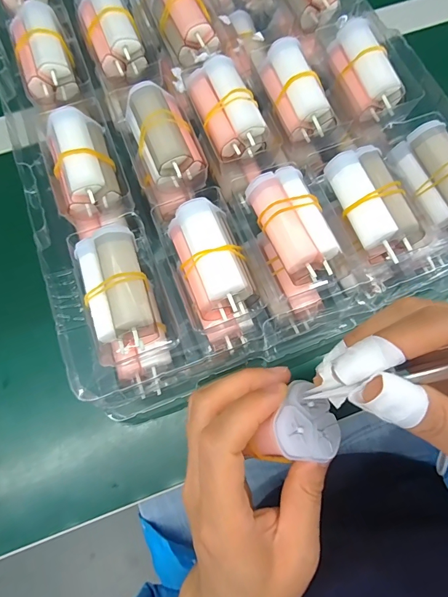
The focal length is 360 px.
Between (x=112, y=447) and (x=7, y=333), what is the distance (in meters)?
0.124

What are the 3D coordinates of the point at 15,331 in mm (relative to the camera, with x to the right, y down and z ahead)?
(-162, 26, 276)

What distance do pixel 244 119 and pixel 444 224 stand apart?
5.56 inches

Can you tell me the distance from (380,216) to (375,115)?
0.308 ft

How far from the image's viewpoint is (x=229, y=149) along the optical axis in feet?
0.778

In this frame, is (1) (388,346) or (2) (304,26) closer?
(1) (388,346)

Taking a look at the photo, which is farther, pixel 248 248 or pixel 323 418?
pixel 248 248

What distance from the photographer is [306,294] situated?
0.229m

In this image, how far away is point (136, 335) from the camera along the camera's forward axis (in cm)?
19.3

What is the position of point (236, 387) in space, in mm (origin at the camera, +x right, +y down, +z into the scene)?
(6, 45, 179)

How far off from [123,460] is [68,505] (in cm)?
4.3

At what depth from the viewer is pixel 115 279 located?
0.626ft

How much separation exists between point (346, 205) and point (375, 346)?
0.357ft

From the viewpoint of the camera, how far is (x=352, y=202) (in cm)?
21.5

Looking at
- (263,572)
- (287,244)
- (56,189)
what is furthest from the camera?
(56,189)

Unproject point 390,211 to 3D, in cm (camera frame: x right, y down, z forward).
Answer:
(9.6, -5.0, 20.4)

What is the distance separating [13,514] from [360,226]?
10.92 inches

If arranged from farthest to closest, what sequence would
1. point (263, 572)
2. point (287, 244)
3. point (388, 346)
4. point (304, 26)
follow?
1. point (304, 26)
2. point (287, 244)
3. point (263, 572)
4. point (388, 346)

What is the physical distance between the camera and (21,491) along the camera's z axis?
22.6 cm

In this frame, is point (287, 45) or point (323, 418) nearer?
point (323, 418)

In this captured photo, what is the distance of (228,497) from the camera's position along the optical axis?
0.490 feet

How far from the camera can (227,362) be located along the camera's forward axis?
0.228 meters

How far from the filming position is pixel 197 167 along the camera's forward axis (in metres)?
0.241
